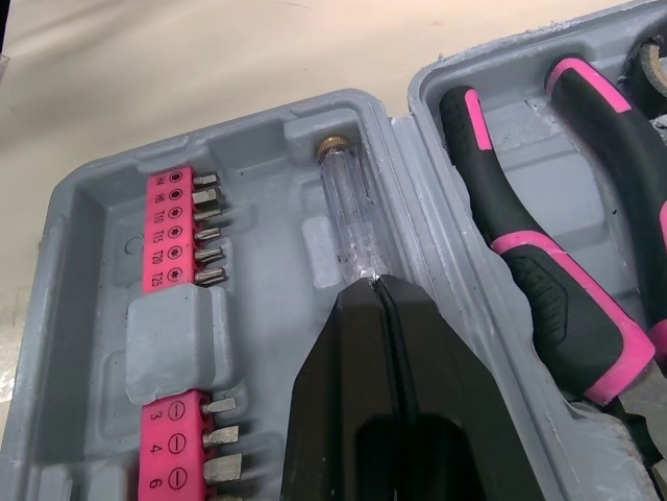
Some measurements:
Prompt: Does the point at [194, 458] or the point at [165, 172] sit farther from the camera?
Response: point at [165, 172]

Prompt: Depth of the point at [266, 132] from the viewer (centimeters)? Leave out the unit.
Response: 14.3

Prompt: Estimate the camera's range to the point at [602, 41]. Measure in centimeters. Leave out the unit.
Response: 13.4

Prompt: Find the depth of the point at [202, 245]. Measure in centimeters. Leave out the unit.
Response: 13.4

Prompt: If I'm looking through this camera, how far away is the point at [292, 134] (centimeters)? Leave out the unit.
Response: 13.8

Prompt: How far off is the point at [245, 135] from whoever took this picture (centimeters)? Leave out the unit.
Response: 14.3

